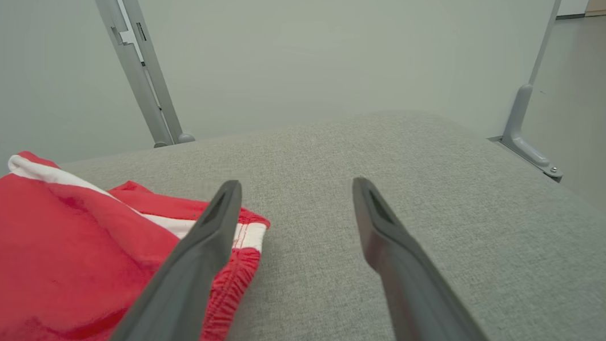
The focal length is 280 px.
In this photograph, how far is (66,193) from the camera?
0.687ft

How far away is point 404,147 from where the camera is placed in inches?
12.97

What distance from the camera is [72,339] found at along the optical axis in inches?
5.50

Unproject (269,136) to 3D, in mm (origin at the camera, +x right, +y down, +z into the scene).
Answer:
(-45, -45, 377)

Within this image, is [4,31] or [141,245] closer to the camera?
[141,245]

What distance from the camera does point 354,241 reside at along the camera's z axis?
0.702 feet

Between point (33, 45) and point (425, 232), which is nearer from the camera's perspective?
point (425, 232)

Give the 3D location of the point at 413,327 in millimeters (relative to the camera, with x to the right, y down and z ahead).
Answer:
(24, 34, 62)

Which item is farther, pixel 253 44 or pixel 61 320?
pixel 253 44

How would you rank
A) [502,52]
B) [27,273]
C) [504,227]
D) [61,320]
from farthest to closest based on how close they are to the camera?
[502,52], [504,227], [27,273], [61,320]

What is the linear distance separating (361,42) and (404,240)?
662 mm

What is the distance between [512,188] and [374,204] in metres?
0.232

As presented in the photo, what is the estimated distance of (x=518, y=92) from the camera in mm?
803

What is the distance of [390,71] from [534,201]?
53.6cm

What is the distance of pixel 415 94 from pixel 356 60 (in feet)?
0.643

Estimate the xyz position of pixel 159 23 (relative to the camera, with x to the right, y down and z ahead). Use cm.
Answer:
(-29.5, -30.4, 55.2)

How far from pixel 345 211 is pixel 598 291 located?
0.165m

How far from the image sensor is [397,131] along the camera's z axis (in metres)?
0.369

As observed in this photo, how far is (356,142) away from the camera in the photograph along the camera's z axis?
1.139 feet

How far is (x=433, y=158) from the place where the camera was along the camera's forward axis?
11.97 inches

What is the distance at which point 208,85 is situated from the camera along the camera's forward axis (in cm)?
64.0

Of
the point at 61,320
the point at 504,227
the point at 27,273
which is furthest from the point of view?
the point at 504,227

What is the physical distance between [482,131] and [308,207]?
0.822 meters
